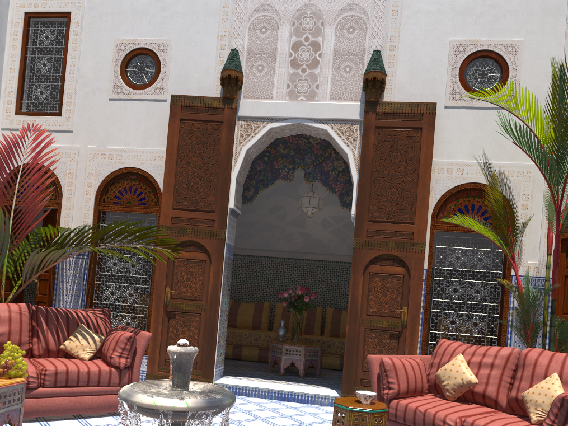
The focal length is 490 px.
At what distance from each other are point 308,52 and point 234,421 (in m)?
3.08

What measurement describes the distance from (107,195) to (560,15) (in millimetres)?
4046

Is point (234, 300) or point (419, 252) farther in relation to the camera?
point (234, 300)

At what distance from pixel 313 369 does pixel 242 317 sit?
124 cm

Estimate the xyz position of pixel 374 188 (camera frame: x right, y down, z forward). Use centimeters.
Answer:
(74, -19, 407)

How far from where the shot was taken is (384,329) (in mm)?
3861

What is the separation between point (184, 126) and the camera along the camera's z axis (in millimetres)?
4382

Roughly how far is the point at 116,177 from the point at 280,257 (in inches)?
103

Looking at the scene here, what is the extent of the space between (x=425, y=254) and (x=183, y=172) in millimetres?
2144

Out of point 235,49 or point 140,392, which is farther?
point 235,49

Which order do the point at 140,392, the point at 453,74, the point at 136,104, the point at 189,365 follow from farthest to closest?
the point at 136,104, the point at 453,74, the point at 189,365, the point at 140,392

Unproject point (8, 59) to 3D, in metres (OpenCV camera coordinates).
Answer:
(-2.58, -1.42, 4.87)

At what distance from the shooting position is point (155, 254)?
339cm

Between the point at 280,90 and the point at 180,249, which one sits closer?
the point at 180,249

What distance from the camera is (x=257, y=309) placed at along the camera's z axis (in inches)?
243

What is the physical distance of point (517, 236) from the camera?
3361 millimetres

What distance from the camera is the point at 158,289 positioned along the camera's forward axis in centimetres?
413

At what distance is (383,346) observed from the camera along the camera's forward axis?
151 inches

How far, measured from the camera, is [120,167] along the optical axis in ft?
14.8

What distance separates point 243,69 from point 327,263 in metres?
2.81

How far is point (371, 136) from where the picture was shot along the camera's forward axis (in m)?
4.15

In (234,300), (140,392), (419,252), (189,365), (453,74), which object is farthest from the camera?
(234,300)

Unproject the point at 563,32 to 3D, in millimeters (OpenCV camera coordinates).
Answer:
(2212, -1410, 4155)
